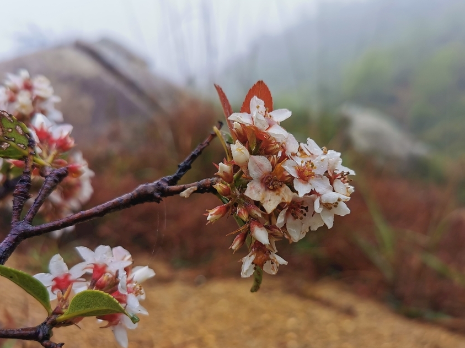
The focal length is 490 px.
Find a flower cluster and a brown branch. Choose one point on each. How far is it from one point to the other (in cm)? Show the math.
Flower cluster: pixel (276, 183), depth ≈ 11.9 cm
Brown branch: pixel (122, 204), depth ≈ 12.3 cm
Gap across the image ≈ 3.9 cm
Depth gap = 12.3 - 11.9 = 0.4 cm
Total distance = sqrt(gap across the image^2 + depth gap^2) = sqrt(3.9^2 + 0.4^2) = 3.9 cm
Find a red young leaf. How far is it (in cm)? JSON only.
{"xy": [224, 102], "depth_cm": 13.6}
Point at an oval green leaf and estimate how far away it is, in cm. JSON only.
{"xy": [93, 305], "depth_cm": 11.7}
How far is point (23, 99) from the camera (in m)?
0.18
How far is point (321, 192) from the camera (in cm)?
12.0
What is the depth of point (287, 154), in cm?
12.3
